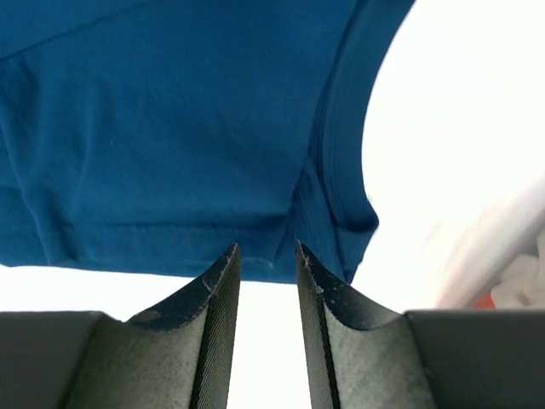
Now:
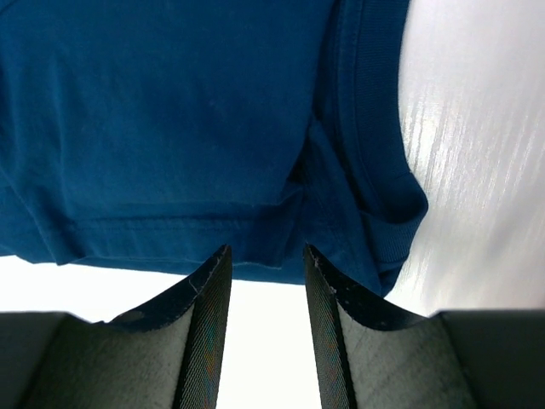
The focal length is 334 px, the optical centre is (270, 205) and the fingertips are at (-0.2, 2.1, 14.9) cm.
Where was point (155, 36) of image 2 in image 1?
[191, 79]
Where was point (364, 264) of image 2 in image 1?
[334, 264]
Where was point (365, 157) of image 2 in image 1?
[338, 185]
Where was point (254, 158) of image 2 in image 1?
[262, 179]
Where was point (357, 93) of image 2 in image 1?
[336, 141]
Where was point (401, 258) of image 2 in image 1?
[358, 261]
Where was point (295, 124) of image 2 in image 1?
[296, 157]
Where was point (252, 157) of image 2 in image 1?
[261, 178]
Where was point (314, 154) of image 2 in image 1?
[303, 181]
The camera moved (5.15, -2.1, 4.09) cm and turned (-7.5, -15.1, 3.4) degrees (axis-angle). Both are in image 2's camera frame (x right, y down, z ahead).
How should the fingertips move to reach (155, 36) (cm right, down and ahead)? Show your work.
Same point in image 1: (191, 79)
Lens distortion: small
With the camera's turn undone = (191, 79) rotated by (7.5, 15.1, -3.4) degrees = (270, 33)
Disparity in x = 270 - 155 = 115 px
Pixels from centre = 270 - 270 = 0 px
Depth = (focal length * move right - pixels from centre * move ahead) / disparity = (334 * 5.15 - 0 * 4.09) / 115 = (1720.1 - 0) / 115 = 1720.1 / 115 = 15.0 cm
Right of the camera ~ -5.3 cm
Down from the camera ~ -7.7 cm
Offset = (right, down, depth) - fingertips = (-5.3, -7.7, 15.0) - (-0.2, 2.1, 14.9) = (-5.1, -9.8, 0.1) cm
Between the fingers? no
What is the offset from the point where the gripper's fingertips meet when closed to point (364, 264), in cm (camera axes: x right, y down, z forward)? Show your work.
Same point in image 1: (334, 264)
Lens distortion: small
With the camera's turn undone = (334, 264) rotated by (7.5, 15.1, -3.4) degrees = (433, 216)
Disparity in x = 433 - 364 = 69 px
Pixels from centre = 433 - 270 = 163 px
Depth = (focal length * move right - pixels from centre * move ahead) / disparity = (334 * 5.15 - 163 * 4.09) / 69 = (1720.1 - 666.67) / 69 = 1053.43 / 69 = 15.3 cm
Right of the camera = (x - centre x) * depth / focal length = (364 - 270) * 15.3 / 334 = 4.3 cm
Down from the camera = (y - centre y) * depth / focal length = (264 - 205) * 15.3 / 334 = 2.7 cm
Offset = (right, down, depth) - fingertips = (4.3, 2.7, 15.3) - (-0.2, 2.1, 14.9) = (4.5, 0.6, 0.4) cm
Between the fingers? maybe
